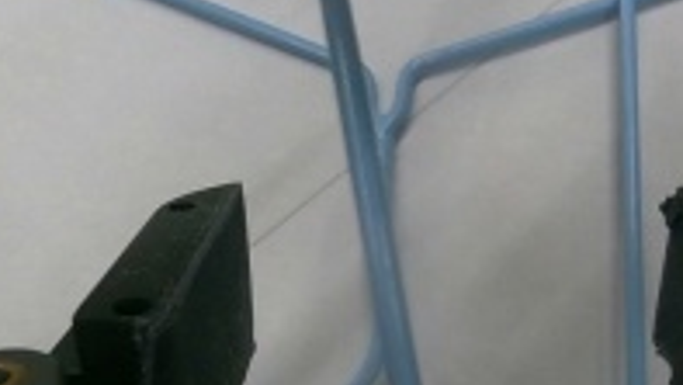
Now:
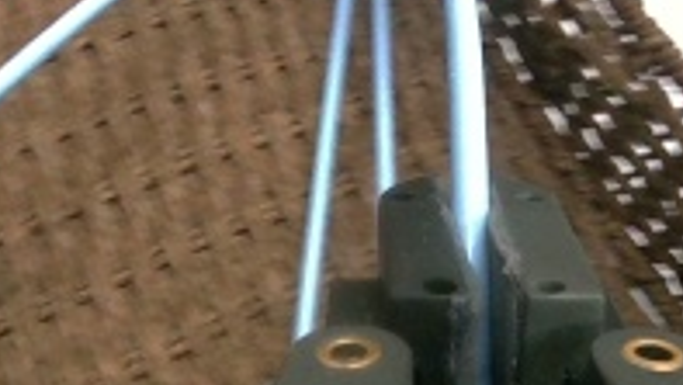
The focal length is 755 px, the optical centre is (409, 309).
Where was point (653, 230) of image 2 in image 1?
out of view
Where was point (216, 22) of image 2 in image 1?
out of view
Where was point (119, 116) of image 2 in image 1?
out of view
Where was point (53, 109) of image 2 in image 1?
out of view
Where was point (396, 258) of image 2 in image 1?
on the gripper
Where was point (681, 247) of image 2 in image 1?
out of view
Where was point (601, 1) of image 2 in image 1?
out of view
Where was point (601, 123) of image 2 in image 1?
out of view
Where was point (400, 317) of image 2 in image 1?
on the gripper
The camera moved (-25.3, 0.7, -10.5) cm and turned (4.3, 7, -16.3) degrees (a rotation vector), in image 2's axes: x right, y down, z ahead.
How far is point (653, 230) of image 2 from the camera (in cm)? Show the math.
In image 1: out of view, so can't triangulate
Depth ≈ 23.3 cm
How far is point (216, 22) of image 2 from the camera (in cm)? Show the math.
In image 1: out of view, so can't triangulate
Depth ≈ 24.8 cm
